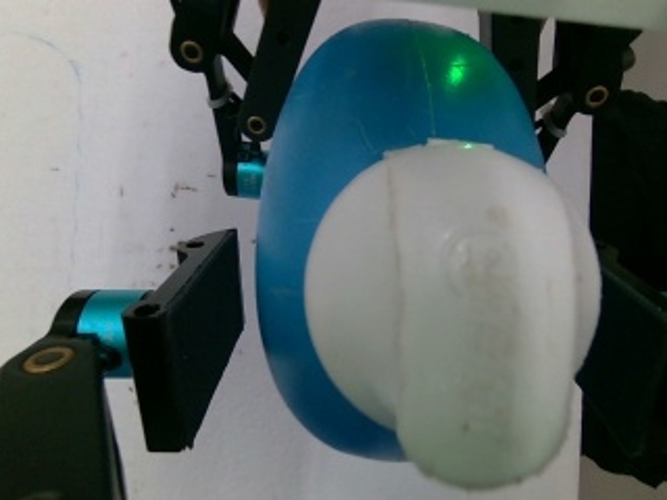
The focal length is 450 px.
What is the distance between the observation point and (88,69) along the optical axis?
0.266 meters

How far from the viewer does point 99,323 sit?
82mm

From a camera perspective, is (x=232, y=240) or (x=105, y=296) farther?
(x=232, y=240)

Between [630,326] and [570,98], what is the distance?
2.97 inches

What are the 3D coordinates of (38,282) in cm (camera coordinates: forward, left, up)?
(26.1, 16.8, -1.8)

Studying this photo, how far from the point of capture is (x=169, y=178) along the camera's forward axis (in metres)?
0.265

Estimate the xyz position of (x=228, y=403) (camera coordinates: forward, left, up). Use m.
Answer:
(0.262, 0.061, -0.089)

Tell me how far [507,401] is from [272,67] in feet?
0.321

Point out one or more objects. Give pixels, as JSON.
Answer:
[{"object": "upright blue bottle", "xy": [378, 134]}]

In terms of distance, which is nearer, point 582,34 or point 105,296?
point 105,296

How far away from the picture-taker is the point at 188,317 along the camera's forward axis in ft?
0.268

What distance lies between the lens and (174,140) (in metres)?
0.266

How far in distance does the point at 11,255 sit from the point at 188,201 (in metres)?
0.105

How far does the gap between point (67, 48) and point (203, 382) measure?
0.264 m

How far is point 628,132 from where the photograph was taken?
0.387m

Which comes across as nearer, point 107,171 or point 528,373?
point 528,373

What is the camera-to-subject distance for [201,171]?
26.6 cm

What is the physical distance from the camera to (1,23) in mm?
266
